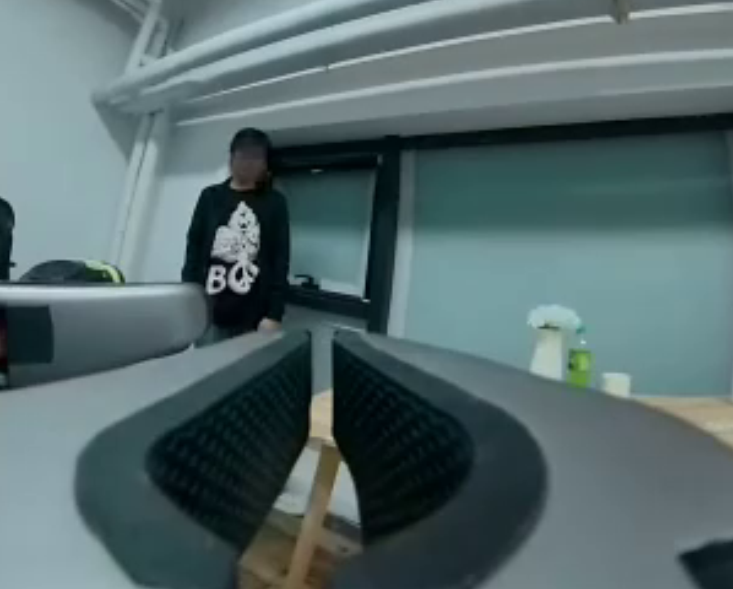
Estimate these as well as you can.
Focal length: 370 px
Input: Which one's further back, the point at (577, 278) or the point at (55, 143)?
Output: the point at (55, 143)
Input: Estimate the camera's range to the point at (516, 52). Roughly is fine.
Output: 1.2 metres
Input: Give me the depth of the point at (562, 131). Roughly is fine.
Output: 1.5 metres
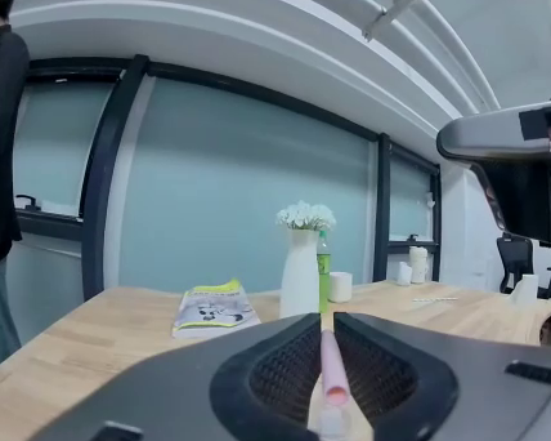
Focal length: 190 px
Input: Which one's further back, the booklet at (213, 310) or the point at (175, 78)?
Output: the point at (175, 78)
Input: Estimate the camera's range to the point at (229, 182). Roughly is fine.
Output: 1.0 metres
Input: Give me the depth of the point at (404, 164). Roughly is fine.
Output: 1.4 metres
